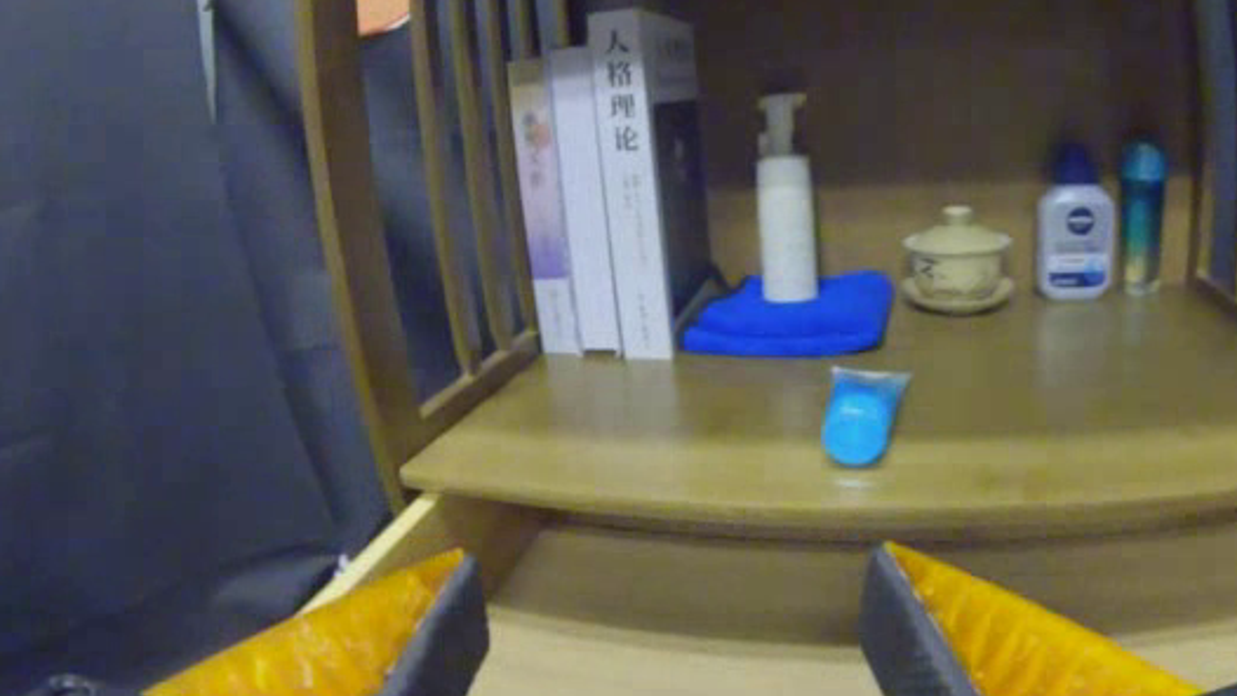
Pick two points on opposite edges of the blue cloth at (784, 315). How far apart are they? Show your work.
True span ~ 13.9 cm
Edge pixels: (696, 320), (888, 311)
Apparent span = sqrt((888 - 696)**2 + (320 - 311)**2) = 192 px
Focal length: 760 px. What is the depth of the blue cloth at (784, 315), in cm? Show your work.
Distance = focal length * true span / apparent span = 760 * 13.9 / 192 = 55.0 cm
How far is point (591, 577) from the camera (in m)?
0.439
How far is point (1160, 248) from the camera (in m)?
0.543
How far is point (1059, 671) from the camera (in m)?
0.090
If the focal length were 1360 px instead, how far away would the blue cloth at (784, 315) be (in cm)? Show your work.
Distance = focal length * true span / apparent span = 1360 * 13.9 / 192 = 98.5 cm
